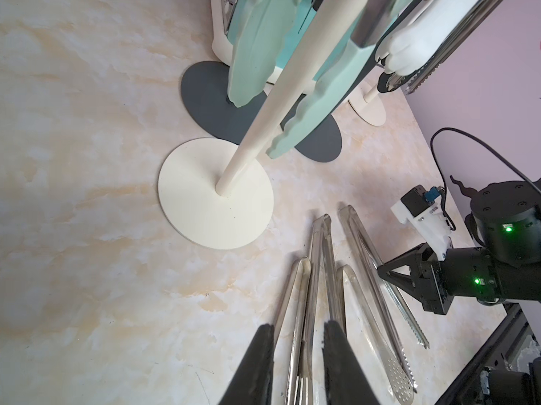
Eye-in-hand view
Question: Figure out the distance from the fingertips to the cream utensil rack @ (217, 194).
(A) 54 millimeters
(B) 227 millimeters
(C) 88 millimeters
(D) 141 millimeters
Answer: (B)

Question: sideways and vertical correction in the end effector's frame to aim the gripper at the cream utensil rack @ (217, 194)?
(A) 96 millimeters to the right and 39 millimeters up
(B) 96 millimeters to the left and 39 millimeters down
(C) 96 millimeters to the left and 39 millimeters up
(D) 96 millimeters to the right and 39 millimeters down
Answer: (B)

